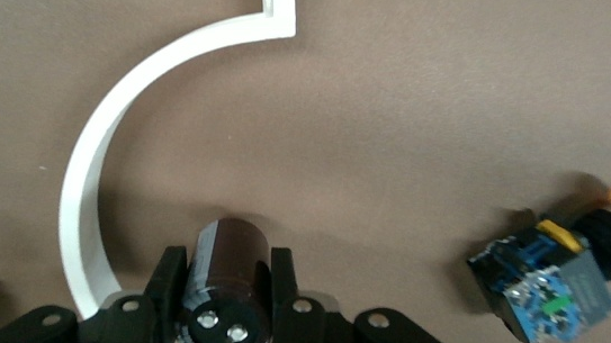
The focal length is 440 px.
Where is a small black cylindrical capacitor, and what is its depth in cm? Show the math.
Location: (224, 327)
Edges: (185, 292), (269, 292)
Size in the image = 269 - 185 = 84 px
Actual size: about 2.6 cm
Distance = focal length * actual size / size in the image = 440 * 2.6 / 84 = 13.6 cm
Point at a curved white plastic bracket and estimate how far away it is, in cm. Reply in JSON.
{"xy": [89, 276], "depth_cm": 15.9}
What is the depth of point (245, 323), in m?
0.128
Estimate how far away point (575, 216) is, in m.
0.193
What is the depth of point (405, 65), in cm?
17.6
